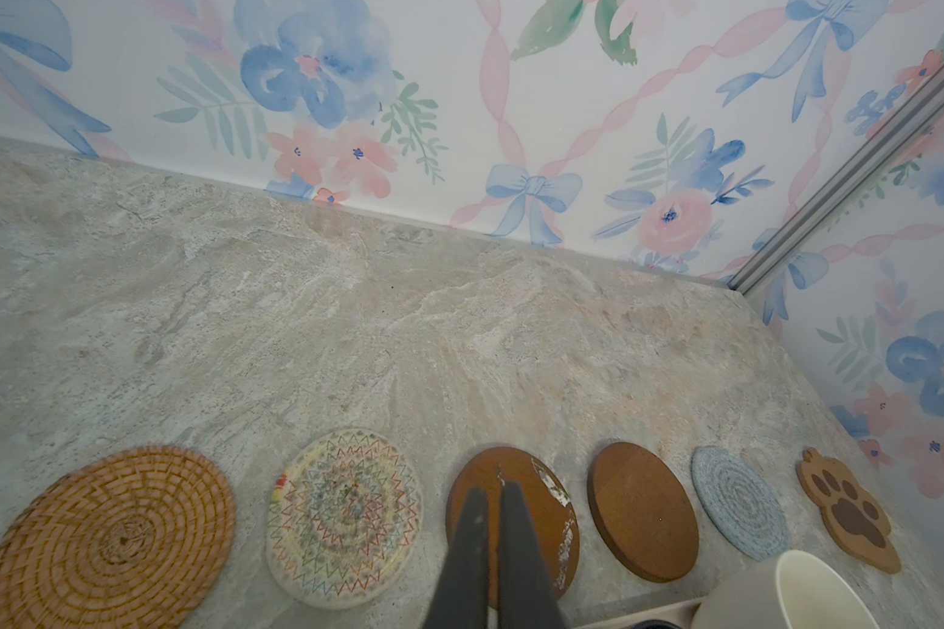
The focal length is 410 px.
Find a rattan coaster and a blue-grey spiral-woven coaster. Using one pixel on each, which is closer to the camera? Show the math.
Rattan coaster: at (347, 498), depth: about 28.9 cm
Blue-grey spiral-woven coaster: at (737, 498), depth: about 42.5 cm
Depths: 28.9 < 42.5
Closer: rattan coaster
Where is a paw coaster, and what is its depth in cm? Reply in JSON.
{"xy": [858, 529], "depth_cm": 46.3}
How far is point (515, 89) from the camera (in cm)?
48.5
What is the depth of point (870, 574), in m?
0.43
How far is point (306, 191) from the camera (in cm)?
51.0
